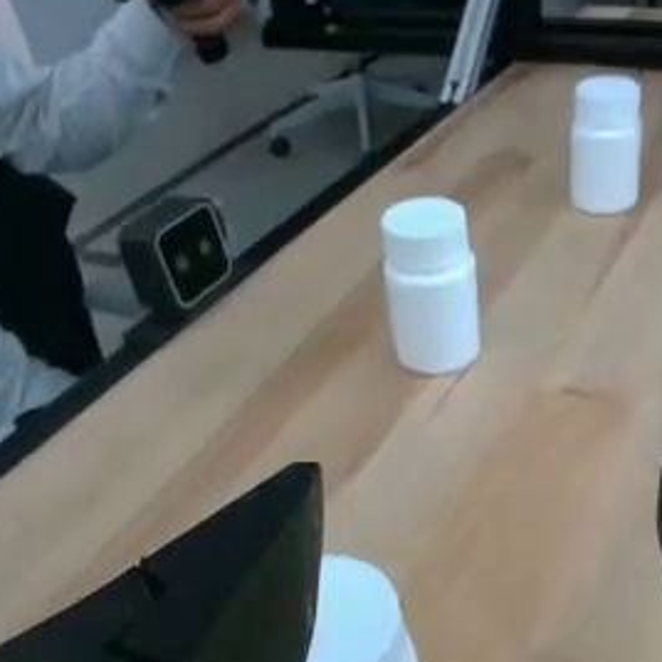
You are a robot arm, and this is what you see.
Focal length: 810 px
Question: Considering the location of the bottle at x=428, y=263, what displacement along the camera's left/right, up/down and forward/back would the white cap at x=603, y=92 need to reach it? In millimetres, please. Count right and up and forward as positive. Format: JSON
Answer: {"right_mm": -97, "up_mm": -110, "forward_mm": -109}

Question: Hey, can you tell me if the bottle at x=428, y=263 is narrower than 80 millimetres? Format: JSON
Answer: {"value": true}

